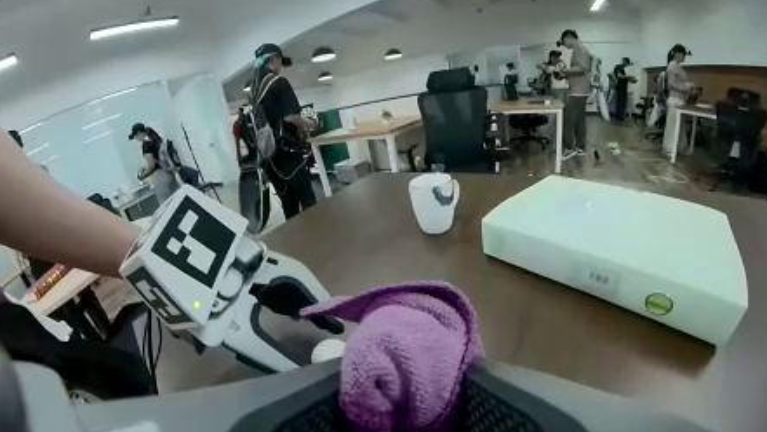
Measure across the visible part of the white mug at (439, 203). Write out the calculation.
Actual size ≈ 7.8 cm
Edge pixels: (411, 203), (456, 203)
Size in the image = 456 - 411 = 45 px
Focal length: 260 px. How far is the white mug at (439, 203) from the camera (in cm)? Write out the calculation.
Distance from the camera = focal length · actual size / size in the image = 260 · 7.8 / 45 = 45.1 cm
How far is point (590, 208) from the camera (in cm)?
34.2
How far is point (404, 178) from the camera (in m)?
0.820
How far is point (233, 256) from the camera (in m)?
0.181
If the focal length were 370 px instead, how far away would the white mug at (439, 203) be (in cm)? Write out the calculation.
Distance from the camera = focal length · actual size / size in the image = 370 · 7.8 / 45 = 64.1 cm
